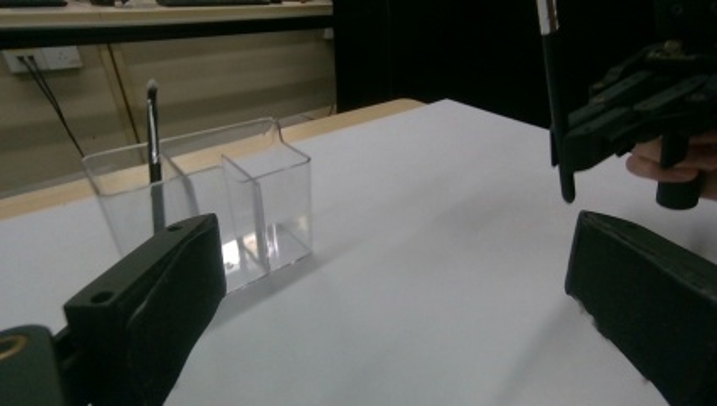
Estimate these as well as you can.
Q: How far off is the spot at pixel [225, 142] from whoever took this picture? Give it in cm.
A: 26.9 cm
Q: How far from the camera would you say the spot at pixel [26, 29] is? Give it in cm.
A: 78.1 cm
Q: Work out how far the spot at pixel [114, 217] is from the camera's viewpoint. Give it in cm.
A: 18.7 cm
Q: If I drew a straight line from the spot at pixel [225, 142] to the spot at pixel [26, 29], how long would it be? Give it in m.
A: 0.862 m
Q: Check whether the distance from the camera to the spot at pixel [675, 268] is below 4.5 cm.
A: no
